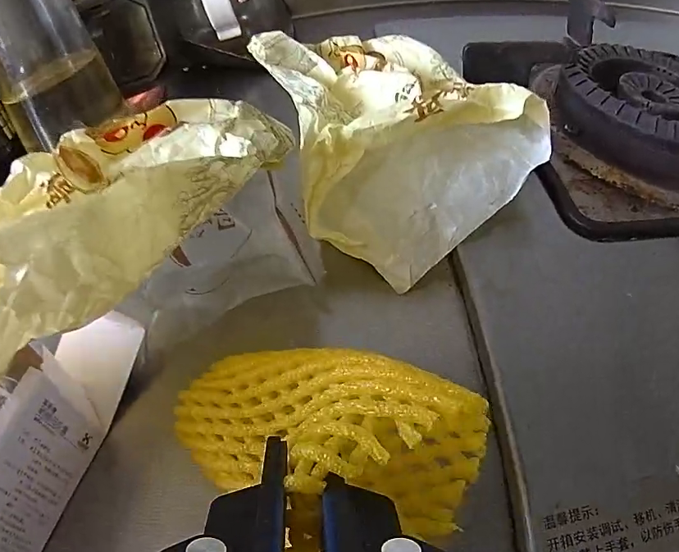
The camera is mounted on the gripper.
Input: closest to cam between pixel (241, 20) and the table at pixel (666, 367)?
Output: the table at pixel (666, 367)
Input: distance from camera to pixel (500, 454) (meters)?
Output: about 0.15 m
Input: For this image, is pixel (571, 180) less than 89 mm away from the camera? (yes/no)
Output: no
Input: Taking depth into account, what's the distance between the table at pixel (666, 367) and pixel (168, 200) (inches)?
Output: about 7 in
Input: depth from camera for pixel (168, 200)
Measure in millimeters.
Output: about 145 mm
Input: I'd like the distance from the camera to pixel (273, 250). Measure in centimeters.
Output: about 21 cm
